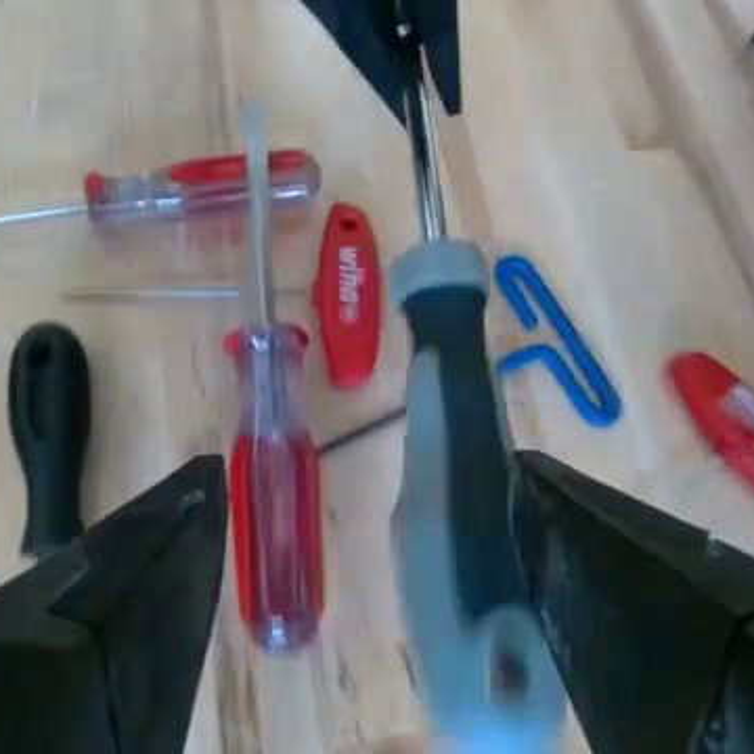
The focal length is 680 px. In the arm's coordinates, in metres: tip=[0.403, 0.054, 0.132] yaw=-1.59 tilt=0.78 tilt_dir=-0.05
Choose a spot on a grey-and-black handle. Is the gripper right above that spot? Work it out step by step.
Grey-and-black handle: at (459, 461)
Spot straight below the gripper: (324, 582)
Offset right in the image ≈ 0.018 m
Offset up in the image ≈ 0.007 m
Image right, in the arm's axes = (cos(yaw), sin(yaw)) = (cos(-1.59), sin(-1.59)) = (-0.019, -1.000)
Image up, in the arm's axes = (-sin(yaw), cos(yaw)) = (1.000, -0.019)
Move = offset right * image right + offset up * image up = 0.018 * (-0.019, -1.000) + 0.007 * (1.000, -0.019) = (0.007, -0.018) m
New position = tip + move = (0.403, 0.054) + (0.007, -0.018) = (0.410, 0.036) m
Distance to move = sqrt(0.007^2 + (-0.018)^2) = 0.019 m
Lined up (within 0.02 m)? 0.019 < 0.02, so yes
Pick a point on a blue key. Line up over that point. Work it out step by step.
Blue key: at (556, 334)
Spot straight below the gripper: (324, 582)
Offset right in the image ≈ 0.096 m
Offset up in the image ≈ 0.099 m
Image right, in the arm's axes = (cos(yaw), sin(yaw)) = (cos(-1.59), sin(-1.59)) = (-0.019, -1.000)
Image up, in the arm's axes = (-sin(yaw), cos(yaw)) = (1.000, -0.019)
Move = offset right * image right + offset up * image up = 0.096 * (-0.019, -1.000) + 0.099 * (1.000, -0.019) = (0.097, -0.098) m
New position = tip + move = (0.403, 0.054) + (0.097, -0.098) = (0.500, -0.044) m
Distance to move = sqrt(0.097^2 + (-0.098)^2) = 0.138 m
Already lined up (within 0.02 m)? 0.138 >= 0.02, so no
